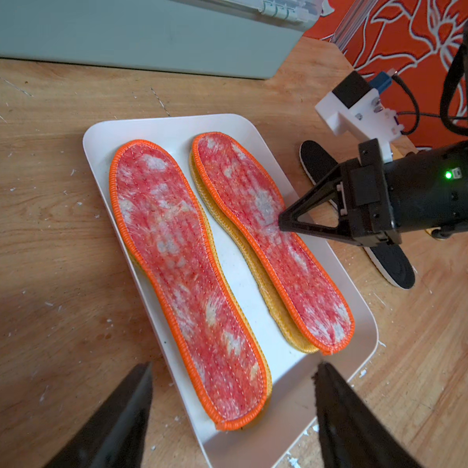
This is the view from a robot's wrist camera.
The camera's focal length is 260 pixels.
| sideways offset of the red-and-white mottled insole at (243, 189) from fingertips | right 0.6 inches |
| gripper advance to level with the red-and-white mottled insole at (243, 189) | 7.8 inches |
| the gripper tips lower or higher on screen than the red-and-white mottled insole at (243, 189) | lower |
